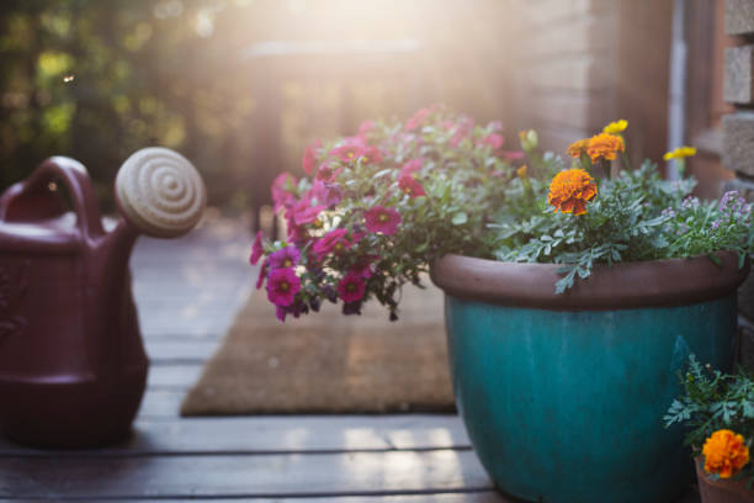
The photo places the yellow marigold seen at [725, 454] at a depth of 1.30 m.
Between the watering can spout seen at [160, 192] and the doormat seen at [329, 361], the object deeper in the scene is the doormat.
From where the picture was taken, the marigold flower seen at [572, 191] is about 1.40 m away.
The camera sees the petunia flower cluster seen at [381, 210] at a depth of 1.55 m.
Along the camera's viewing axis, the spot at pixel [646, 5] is 2.37 m out.
